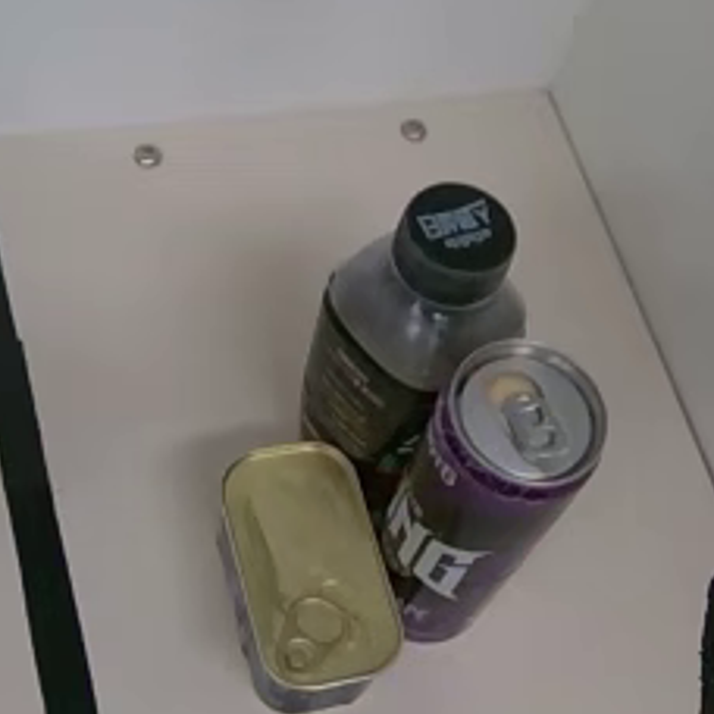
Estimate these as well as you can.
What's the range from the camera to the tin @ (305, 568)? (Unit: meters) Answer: 0.478 meters.
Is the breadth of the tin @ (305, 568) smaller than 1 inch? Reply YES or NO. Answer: NO.
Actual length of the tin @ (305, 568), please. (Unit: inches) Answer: 4.0 inches.
